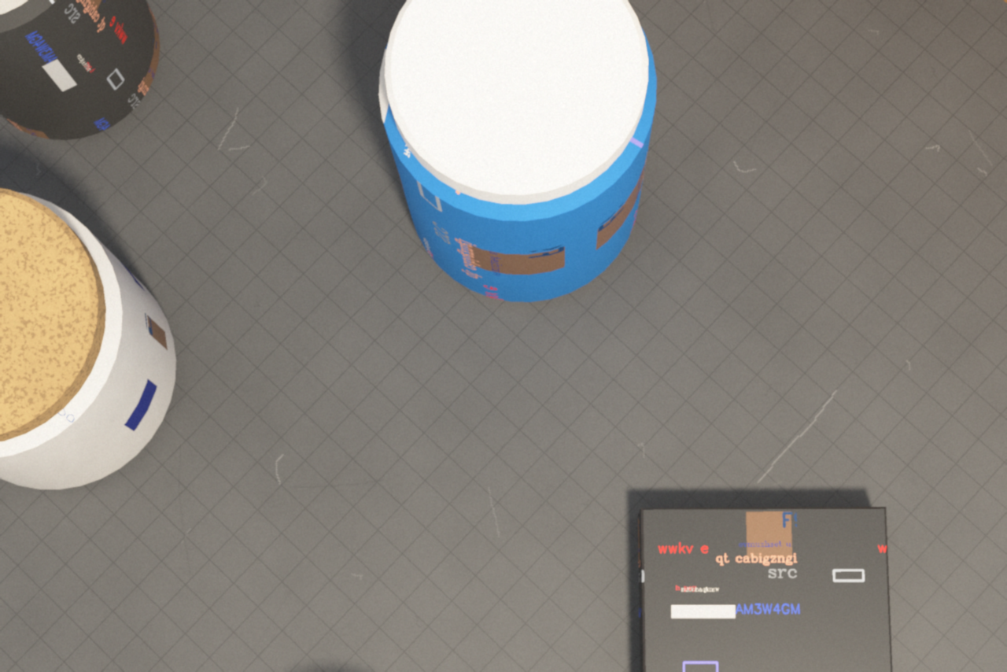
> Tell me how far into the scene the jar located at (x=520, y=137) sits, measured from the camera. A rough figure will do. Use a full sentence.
In camera coordinates, the jar located at (x=520, y=137) has a depth of 22 in.
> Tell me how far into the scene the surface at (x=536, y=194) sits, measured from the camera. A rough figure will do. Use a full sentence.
In camera coordinates, the surface at (x=536, y=194) has a depth of 22 in.
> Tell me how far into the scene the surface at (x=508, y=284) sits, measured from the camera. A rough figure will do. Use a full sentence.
In camera coordinates, the surface at (x=508, y=284) has a depth of 26 in.
